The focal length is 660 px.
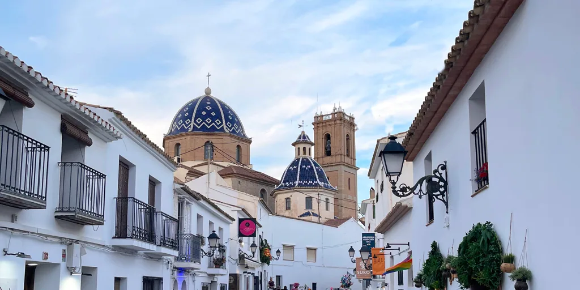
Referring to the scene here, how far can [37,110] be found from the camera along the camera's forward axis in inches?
360

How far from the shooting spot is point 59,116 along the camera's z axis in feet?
32.6

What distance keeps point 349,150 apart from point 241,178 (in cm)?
3507

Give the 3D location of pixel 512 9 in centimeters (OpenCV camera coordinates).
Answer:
(180, -110, 534)

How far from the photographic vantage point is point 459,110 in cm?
785

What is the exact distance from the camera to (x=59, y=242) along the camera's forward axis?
1001 cm

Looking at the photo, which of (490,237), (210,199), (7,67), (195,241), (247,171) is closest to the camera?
(490,237)

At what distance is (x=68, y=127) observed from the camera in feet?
33.2

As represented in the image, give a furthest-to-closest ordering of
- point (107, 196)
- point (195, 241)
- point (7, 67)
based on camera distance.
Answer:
point (195, 241) > point (107, 196) > point (7, 67)

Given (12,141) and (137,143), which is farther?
(137,143)

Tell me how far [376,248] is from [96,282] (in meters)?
9.57

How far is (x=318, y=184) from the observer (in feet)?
184

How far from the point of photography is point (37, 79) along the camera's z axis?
851 centimetres

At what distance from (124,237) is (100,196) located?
63.5 inches

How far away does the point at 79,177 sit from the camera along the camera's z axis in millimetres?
10258

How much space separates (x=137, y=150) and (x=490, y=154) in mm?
9421

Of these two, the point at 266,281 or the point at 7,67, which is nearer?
the point at 7,67

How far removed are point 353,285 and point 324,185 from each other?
10.2m

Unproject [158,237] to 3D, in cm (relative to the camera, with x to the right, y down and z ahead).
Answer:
(-289, 204, 1450)

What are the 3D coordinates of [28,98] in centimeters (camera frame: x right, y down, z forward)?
(-338, -59, 849)

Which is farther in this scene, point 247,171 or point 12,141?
point 247,171

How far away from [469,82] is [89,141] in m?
6.47

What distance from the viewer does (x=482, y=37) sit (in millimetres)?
6012
